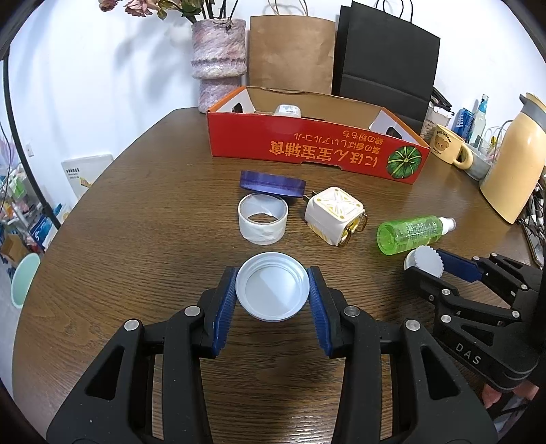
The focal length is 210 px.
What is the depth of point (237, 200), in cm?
22.5
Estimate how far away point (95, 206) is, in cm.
20.6
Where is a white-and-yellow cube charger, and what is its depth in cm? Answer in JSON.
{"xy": [334, 215], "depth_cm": 17.1}
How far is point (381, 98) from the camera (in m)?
0.387
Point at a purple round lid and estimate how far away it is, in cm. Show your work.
Position in the image: (272, 182)
Edge pixels: (240, 179), (304, 189)
Apparent span = √((304 - 240)² + (189 - 179)²) = 65 px
Actual span ≈ 6.1 cm
Distance = focal length × actual span / apparent span = 210 × 6.1 / 65 = 19.7 cm
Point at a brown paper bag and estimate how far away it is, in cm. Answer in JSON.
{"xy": [289, 51], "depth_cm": 37.0}
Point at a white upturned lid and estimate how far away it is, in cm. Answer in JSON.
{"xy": [272, 286], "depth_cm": 10.6}
